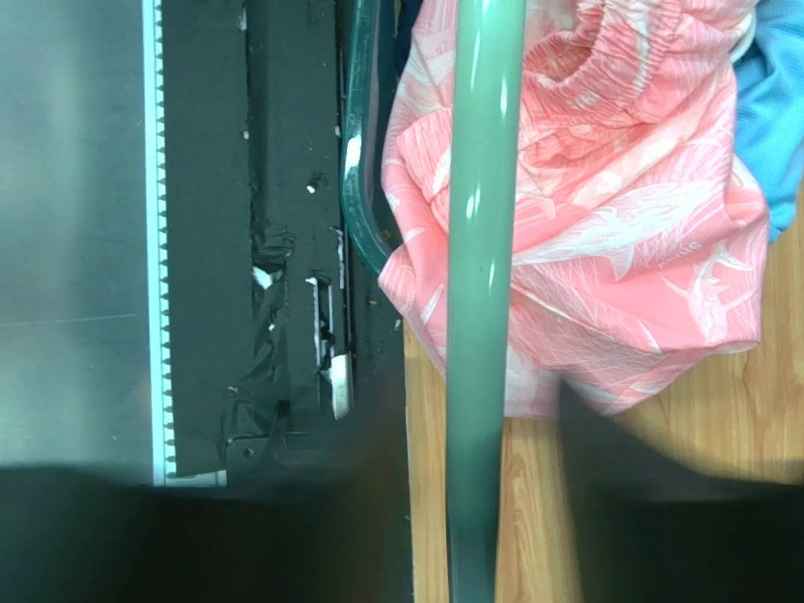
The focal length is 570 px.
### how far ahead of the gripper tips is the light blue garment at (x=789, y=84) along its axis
0.219 m

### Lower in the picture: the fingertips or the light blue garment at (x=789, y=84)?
the fingertips

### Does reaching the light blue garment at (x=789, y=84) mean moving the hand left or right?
right

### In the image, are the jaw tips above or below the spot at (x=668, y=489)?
above

